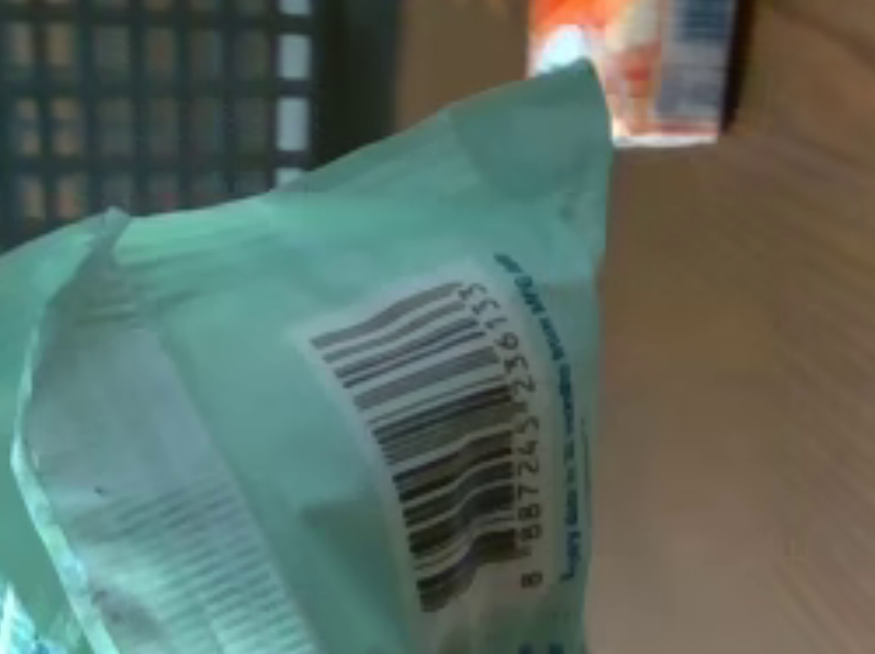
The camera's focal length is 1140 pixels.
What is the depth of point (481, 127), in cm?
11.1
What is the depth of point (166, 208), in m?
0.59
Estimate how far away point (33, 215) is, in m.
0.58
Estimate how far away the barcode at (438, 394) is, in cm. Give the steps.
Physical size ≈ 2.5 cm
Endpoints: (397, 298), (510, 562)
Size in pixels = √((510 - 397)² + (562 - 298)²) = 287 px
Distance from the camera = focal length · physical size / size in pixels = 1140 · 2.5 / 287 = 9.9 cm
